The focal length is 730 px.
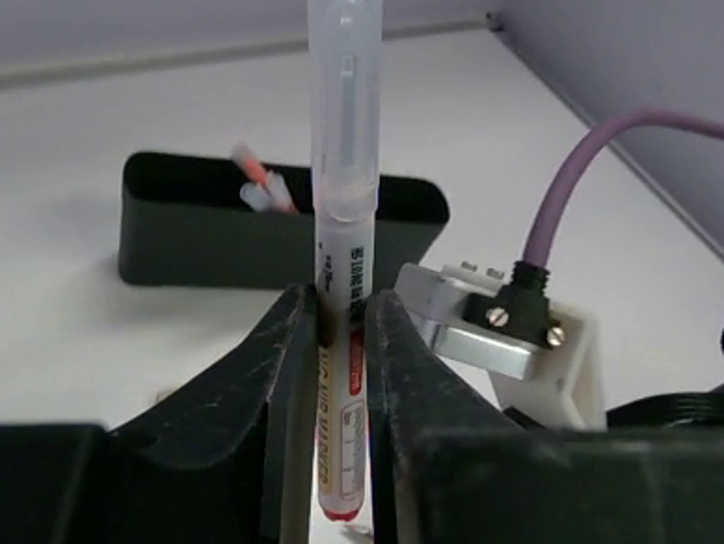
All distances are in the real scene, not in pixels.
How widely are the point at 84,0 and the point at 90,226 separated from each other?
0.232 metres

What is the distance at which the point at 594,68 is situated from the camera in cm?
92.8

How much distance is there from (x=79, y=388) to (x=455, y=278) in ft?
1.149

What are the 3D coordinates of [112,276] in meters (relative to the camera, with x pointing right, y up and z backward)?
(-0.186, -0.003, -0.545)

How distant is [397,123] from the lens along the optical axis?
30.27 inches

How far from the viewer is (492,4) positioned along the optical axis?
100.2cm

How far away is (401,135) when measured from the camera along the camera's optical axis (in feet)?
2.491

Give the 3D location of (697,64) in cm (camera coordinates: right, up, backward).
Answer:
(38.8, 24.0, -82.0)

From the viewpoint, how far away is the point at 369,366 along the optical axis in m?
0.106

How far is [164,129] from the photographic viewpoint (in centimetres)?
65.8

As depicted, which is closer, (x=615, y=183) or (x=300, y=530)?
(x=300, y=530)

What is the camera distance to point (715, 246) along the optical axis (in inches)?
32.26

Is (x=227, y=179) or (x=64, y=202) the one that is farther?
(x=64, y=202)

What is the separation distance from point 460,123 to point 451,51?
146 mm

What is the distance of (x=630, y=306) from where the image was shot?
70.8 cm

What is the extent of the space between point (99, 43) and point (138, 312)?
1.027 ft

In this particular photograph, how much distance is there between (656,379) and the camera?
2.158 feet

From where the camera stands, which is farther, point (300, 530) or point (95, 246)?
point (95, 246)

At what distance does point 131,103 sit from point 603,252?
1.601 ft

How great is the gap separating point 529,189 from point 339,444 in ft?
2.145

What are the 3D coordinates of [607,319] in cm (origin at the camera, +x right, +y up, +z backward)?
(23.1, -4.4, -68.6)

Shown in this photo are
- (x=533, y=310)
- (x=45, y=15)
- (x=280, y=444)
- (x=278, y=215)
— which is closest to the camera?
(x=280, y=444)

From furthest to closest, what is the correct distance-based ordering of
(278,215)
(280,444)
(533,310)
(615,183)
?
(615,183), (278,215), (533,310), (280,444)
